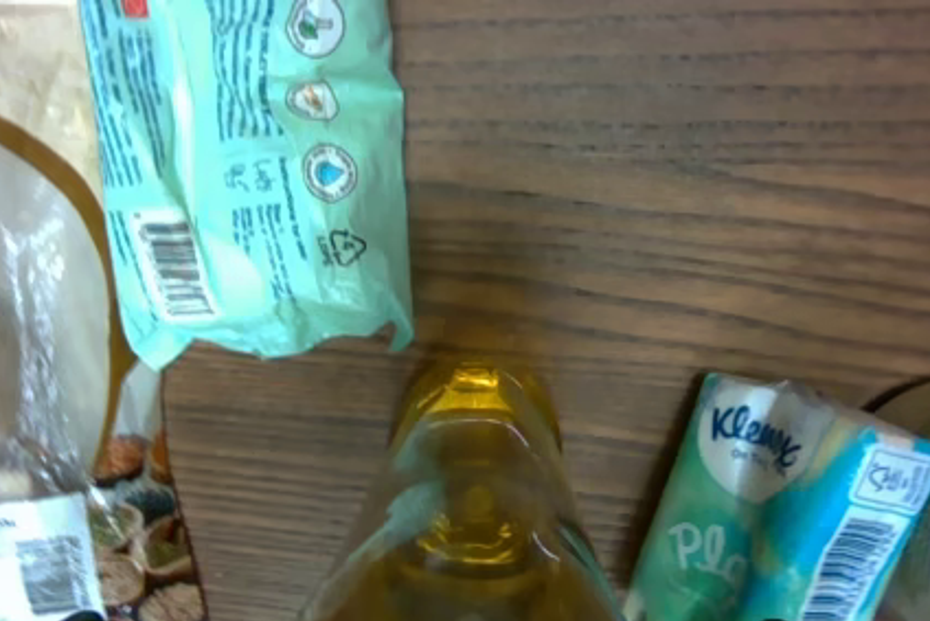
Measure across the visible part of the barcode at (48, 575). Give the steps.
Real size ≈ 1.4 cm
Edge pixels: (26, 579), (84, 571)
Apparent size = √((84 − 26)² + (579 − 571)²) = 59 px
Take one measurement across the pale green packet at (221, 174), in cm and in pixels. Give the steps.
Real size ≈ 6.8 cm
Edge pixels: (106, 185), (401, 159)
Apparent size = √((401 − 106)² + (185 − 159)²) = 296 px
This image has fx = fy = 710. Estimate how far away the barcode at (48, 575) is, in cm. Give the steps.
Depth = focal length × real size ÷ apparent size = 710 × 1.4 ÷ 59 = 16.8 cm
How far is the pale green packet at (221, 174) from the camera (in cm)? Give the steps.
Depth = focal length × real size ÷ apparent size = 710 × 6.8 ÷ 296 = 16.3 cm
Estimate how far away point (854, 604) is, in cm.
15.3
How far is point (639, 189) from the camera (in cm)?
18.2
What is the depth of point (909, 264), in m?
0.182
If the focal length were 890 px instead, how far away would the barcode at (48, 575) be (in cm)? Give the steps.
Depth = focal length × real size ÷ apparent size = 890 × 1.4 ÷ 59 = 21.1 cm
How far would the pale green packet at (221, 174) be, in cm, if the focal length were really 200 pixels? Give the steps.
Depth = focal length × real size ÷ apparent size = 200 × 6.8 ÷ 296 = 4.6 cm
